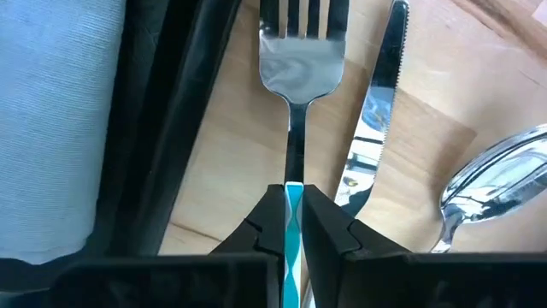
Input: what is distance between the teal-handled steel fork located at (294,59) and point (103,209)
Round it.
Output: around 10 cm
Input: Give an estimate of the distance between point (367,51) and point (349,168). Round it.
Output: around 5 cm
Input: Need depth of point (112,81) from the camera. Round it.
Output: around 10 cm
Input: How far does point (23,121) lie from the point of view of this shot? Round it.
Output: around 9 cm
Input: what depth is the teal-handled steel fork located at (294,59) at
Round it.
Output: around 9 cm
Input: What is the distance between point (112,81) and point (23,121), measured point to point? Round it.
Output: around 3 cm
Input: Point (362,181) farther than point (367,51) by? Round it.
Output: around 2 cm
